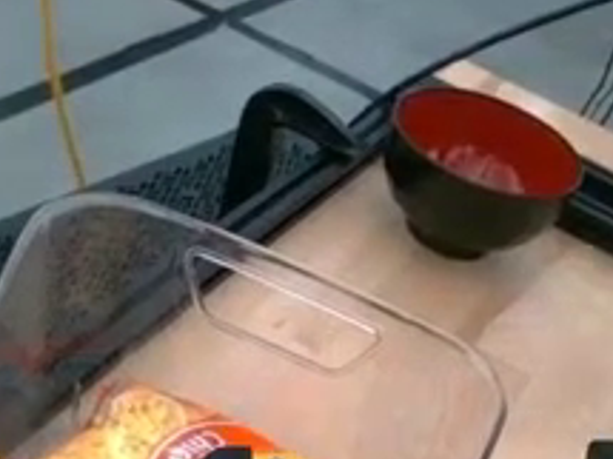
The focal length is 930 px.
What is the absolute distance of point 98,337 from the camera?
0.363m

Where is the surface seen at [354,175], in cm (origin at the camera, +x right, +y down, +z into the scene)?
(3.1, -3.3, 58.3)

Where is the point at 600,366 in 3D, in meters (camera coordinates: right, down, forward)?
(0.160, 0.075, 0.494)

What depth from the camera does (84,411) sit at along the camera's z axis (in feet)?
1.210

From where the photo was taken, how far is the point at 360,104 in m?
2.557

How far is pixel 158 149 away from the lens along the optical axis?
216.8cm

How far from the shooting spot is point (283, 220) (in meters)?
0.518

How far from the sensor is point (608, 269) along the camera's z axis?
572mm

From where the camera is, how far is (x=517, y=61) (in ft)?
9.895

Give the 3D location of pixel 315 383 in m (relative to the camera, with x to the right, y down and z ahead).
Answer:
(0.004, 0.068, 0.405)

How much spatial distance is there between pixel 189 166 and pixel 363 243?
0.276 m

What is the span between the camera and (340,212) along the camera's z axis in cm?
55.3

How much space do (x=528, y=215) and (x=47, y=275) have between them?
27.4cm

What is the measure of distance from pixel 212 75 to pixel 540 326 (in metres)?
2.077

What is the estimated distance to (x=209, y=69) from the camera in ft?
8.282
